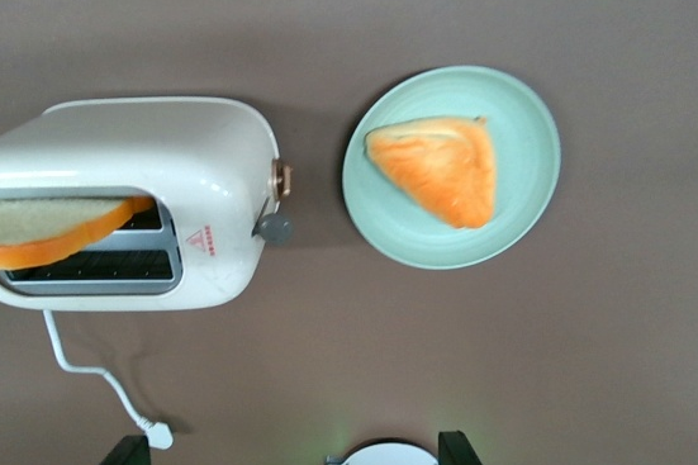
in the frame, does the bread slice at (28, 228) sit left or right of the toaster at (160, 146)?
Left.
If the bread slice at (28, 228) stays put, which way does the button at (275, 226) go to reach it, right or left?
Left.
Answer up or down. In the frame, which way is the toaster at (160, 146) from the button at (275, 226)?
Up.
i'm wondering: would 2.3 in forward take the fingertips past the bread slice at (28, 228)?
Nope.
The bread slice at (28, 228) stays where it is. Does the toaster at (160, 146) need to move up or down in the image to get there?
Down.
